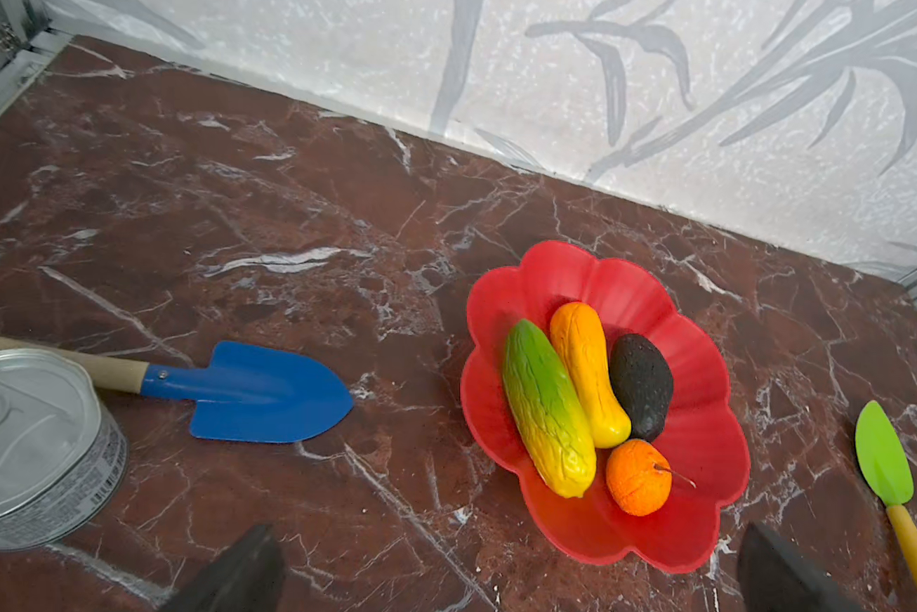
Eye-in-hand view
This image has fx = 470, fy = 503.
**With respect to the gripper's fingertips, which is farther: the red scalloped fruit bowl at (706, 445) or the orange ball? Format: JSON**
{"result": "red scalloped fruit bowl"}

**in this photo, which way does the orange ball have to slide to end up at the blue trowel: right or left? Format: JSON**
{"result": "left"}

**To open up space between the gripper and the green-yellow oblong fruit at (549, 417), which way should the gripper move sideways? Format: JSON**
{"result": "left"}

